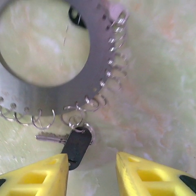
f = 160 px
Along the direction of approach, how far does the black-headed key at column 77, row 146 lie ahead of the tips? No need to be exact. The approach depth from the fingertips to the black-headed key at column 77, row 146 is about 49 mm.
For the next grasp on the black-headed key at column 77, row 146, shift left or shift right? To grasp the black-headed key at column 77, row 146, the jaws have to slide left.
